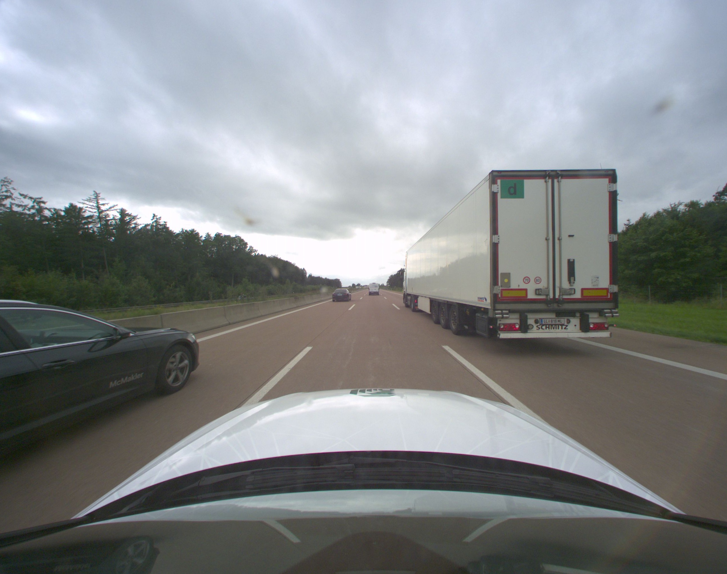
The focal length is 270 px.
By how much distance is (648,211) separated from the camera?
4415 centimetres

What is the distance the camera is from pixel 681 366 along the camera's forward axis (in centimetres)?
500

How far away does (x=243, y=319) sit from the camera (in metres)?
13.1

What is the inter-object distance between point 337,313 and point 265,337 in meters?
7.93

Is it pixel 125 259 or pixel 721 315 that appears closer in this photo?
pixel 721 315

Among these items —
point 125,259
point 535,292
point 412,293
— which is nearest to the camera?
point 535,292

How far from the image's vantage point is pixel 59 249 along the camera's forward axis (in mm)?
61847

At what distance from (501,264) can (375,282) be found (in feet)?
147

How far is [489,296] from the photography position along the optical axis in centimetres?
585

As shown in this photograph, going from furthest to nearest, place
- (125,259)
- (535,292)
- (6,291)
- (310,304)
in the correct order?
(125,259), (6,291), (310,304), (535,292)

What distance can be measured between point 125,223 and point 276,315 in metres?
85.4

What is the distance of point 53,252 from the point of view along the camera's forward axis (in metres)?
67.6

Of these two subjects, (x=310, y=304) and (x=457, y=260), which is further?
(x=310, y=304)

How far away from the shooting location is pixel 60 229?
65.8m

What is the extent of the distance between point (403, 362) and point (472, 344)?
2.54 m

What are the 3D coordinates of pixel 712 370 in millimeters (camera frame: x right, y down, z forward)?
(6122, 1503, 4847)

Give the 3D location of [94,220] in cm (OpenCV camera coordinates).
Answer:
(-7560, -1776, 7497)

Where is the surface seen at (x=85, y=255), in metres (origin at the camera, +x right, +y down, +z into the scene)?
(-67.06, -7.02, 64.50)

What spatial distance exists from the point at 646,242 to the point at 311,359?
39.6 m

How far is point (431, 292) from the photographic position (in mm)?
11380

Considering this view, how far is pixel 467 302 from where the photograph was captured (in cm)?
715

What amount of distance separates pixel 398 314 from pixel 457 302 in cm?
716

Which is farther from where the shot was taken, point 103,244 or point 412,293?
point 103,244
